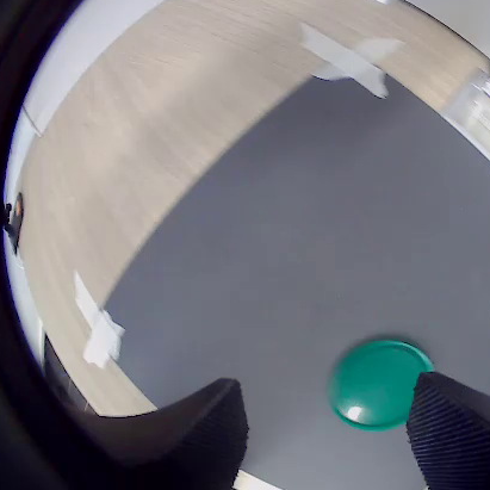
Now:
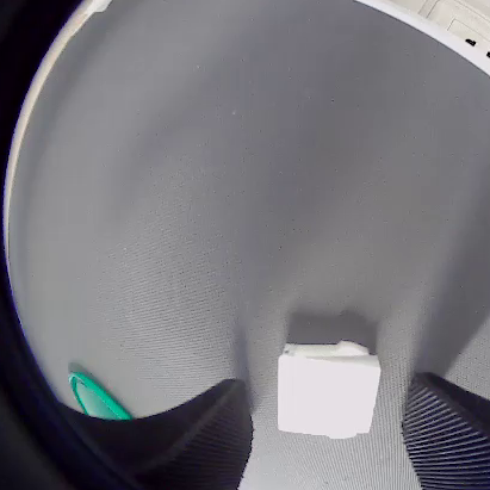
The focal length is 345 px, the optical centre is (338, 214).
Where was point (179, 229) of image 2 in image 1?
[482, 261]
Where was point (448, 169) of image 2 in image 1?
out of view
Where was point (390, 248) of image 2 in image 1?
out of view
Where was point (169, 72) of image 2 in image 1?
[473, 205]
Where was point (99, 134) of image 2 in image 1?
[442, 217]
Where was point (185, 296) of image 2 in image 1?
[481, 282]
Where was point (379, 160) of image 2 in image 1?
out of view
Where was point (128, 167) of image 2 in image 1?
[463, 238]
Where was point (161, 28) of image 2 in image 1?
[461, 175]
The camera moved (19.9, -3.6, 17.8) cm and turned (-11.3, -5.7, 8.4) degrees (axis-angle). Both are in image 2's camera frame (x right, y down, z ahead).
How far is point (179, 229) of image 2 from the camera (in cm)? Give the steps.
Same point in image 1: (482, 261)
Lens distortion: too large to triangulate
Depth ≈ 8.2 cm
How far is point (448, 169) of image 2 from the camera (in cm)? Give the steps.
Same point in image 1: out of view, so can't triangulate
Depth ≈ 8.5 cm
